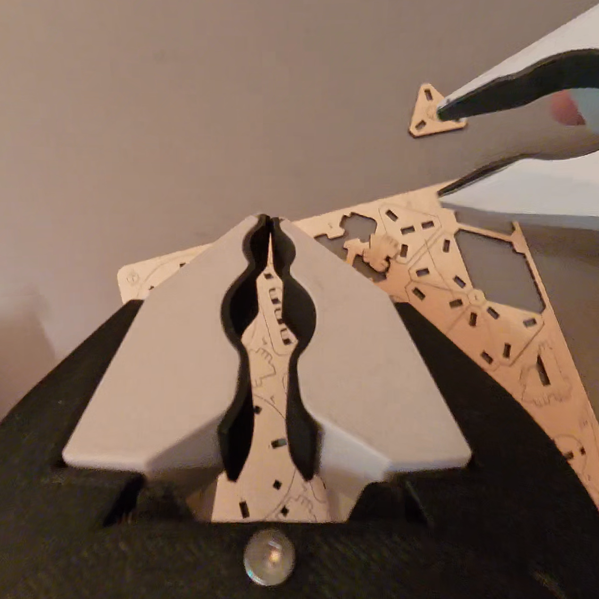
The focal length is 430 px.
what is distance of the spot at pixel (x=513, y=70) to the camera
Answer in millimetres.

129

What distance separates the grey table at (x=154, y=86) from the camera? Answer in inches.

8

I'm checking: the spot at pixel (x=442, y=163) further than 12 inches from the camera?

No

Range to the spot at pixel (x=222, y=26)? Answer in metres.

0.21

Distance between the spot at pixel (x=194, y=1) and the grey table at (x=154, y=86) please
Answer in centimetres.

5

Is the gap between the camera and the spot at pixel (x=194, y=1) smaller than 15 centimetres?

No

